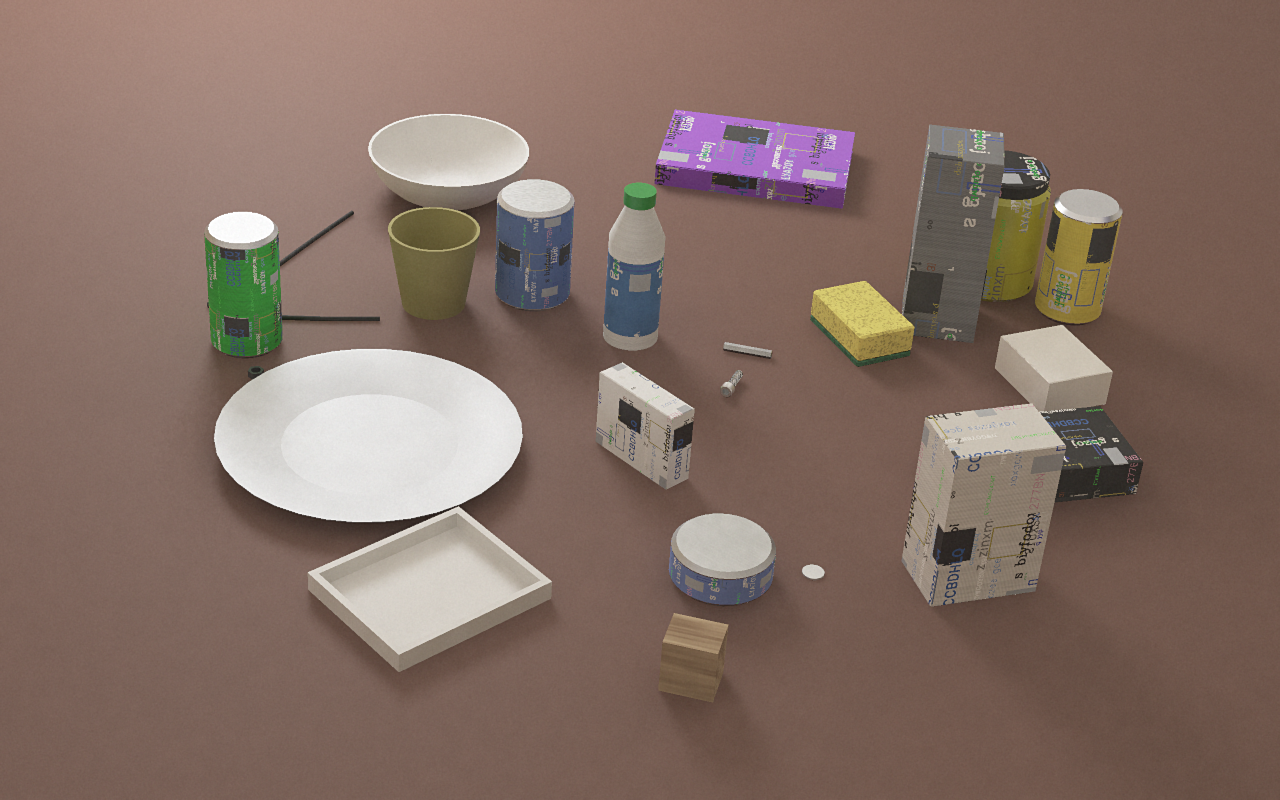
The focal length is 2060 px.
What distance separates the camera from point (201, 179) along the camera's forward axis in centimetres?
219.2

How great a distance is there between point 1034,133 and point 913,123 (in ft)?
0.466

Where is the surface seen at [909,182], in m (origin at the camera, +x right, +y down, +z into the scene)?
(0.299, -0.242, 2.287)

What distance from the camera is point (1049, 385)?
74.29 inches

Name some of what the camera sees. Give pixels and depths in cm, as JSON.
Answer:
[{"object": "bottle", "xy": [634, 272], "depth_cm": 191.2}, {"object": "tray", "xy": [429, 587], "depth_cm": 163.9}]

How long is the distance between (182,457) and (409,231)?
13.91 inches

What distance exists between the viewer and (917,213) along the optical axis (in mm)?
1977

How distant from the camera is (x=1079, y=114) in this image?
246.4 centimetres

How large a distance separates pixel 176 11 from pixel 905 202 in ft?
3.133

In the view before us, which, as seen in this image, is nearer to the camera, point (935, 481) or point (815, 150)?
point (935, 481)

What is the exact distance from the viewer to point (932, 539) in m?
1.643

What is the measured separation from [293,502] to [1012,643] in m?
0.595

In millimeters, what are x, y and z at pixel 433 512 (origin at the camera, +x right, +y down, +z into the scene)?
(-170, 93, 1698)

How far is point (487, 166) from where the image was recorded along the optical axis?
223.0 centimetres

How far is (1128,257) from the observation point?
7.131 feet

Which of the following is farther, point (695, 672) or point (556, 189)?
point (556, 189)

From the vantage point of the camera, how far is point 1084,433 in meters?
1.823

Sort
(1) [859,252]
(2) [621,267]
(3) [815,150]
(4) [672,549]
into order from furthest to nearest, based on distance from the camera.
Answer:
1. (3) [815,150]
2. (1) [859,252]
3. (2) [621,267]
4. (4) [672,549]
